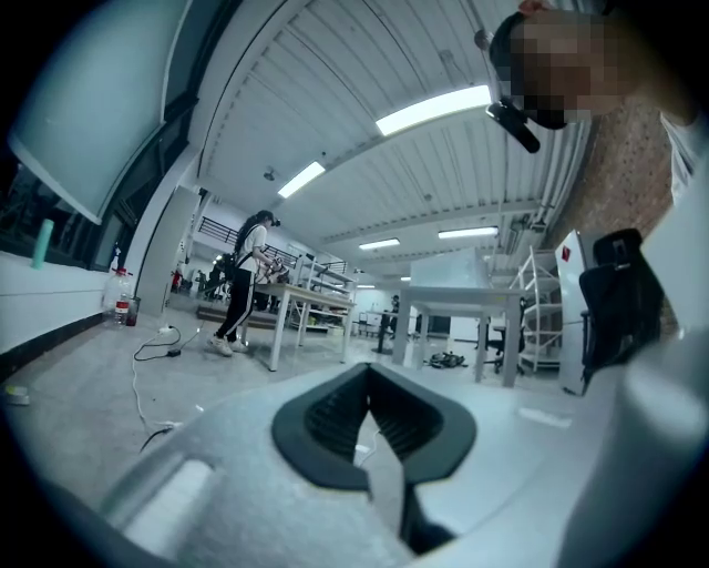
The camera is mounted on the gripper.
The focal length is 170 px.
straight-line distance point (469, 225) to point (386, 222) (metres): 1.83
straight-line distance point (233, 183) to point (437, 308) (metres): 4.20
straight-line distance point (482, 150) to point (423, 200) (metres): 1.30
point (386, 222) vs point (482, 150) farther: point (386, 222)
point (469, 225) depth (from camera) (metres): 3.13
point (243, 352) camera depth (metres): 1.40
